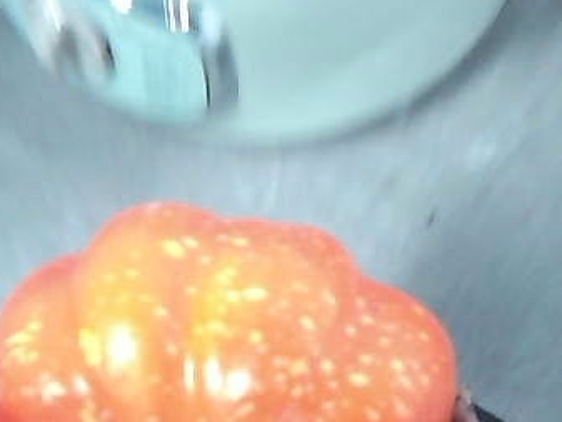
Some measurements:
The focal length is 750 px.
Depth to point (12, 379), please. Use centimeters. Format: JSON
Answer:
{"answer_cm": 9.8}
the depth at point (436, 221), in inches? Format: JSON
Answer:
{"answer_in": 14.1}
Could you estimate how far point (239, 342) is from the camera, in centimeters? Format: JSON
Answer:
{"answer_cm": 9.7}
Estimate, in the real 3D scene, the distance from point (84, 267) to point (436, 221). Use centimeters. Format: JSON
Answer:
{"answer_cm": 26.9}
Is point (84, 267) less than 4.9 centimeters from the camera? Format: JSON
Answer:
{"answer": false}
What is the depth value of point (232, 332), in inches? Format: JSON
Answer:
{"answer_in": 3.8}
